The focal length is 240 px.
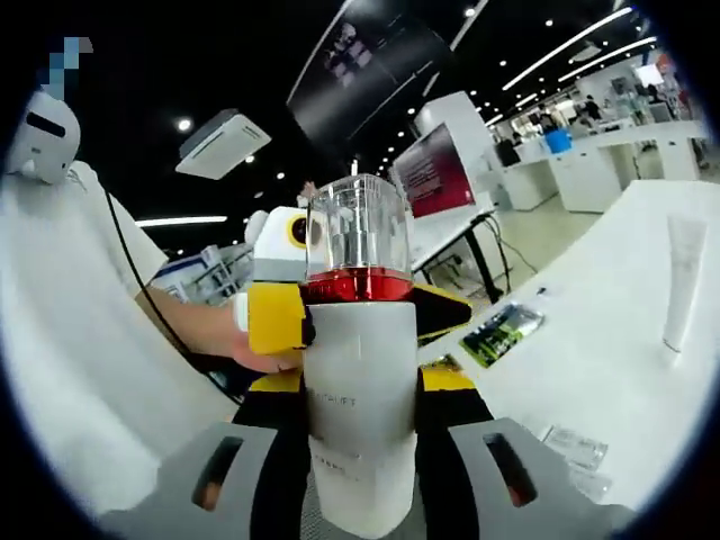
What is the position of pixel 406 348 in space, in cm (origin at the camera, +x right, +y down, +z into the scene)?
(1.7, 3.1, 8.4)

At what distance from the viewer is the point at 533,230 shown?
2.332 m

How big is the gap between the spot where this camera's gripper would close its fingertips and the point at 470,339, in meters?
0.359

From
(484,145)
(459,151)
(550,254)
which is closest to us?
(459,151)

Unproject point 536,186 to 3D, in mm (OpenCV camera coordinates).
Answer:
(2611, -1193, 2727)

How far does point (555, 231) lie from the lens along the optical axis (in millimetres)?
1983

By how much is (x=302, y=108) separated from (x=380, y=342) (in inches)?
35.53

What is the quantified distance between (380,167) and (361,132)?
4664mm

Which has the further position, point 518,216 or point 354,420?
point 518,216

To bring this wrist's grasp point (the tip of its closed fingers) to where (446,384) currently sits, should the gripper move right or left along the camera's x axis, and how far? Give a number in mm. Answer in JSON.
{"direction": "right", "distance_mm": 22}

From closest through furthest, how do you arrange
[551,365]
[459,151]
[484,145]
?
[551,365] → [459,151] → [484,145]

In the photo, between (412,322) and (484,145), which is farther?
(484,145)

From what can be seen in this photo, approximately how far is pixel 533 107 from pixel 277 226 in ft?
19.639

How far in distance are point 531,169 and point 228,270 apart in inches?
252.03

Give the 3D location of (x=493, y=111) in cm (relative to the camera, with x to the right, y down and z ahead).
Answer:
(288.0, -337.8, 383.0)

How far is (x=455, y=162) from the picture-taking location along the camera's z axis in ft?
1.678

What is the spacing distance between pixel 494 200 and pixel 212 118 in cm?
451.4

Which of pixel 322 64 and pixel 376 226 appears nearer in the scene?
pixel 376 226

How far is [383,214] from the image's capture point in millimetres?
94

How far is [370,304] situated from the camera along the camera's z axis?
0.263 feet

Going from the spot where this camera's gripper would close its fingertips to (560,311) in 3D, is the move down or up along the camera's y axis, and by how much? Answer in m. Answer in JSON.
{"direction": "down", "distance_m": 0.028}

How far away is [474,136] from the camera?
363.5 cm

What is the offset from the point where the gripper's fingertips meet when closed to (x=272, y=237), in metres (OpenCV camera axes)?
(-0.080, -0.077, 0.047)

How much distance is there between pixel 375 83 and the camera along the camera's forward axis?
0.483m

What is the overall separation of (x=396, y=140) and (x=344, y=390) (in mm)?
5518

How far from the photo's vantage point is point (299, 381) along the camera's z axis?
0.088 metres

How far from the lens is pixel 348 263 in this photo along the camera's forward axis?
88 millimetres
